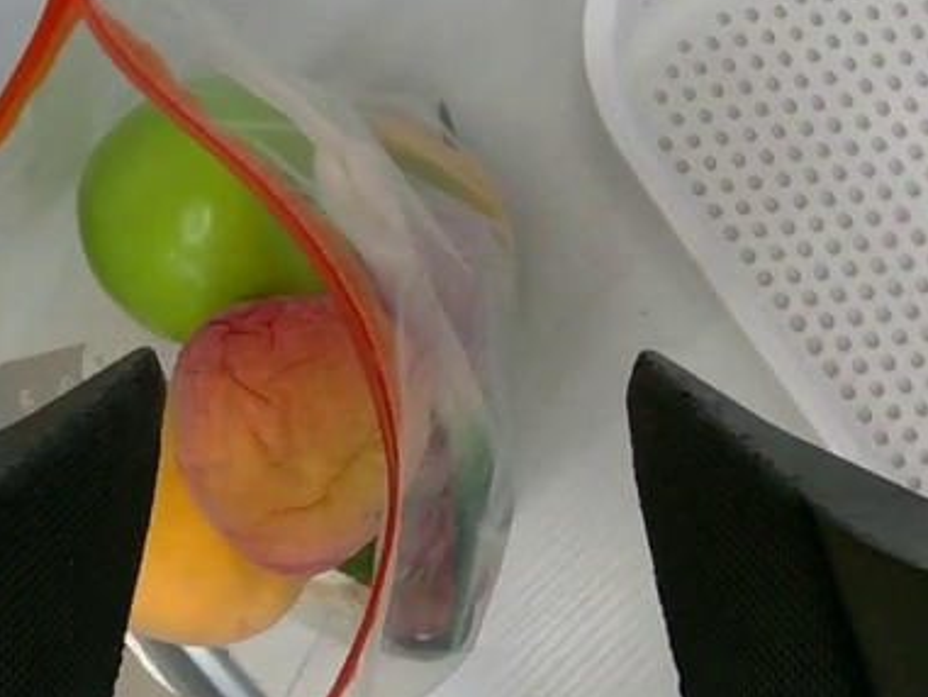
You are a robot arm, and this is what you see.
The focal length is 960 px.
Am I to the right of the apple at (171, 225), meaning I should slide left?
Yes
Exercise: find the lateral displacement from the fingertips to the orange at (191, 581). Give it in mm.
54 to the left
How far does the basket at (921, 123) sit to either side of the jaws, in mm?
228 to the right
What is the projected distance from the fingertips to the apple at (171, 225) along the approach direction, in mm? Leave out the unit.
94
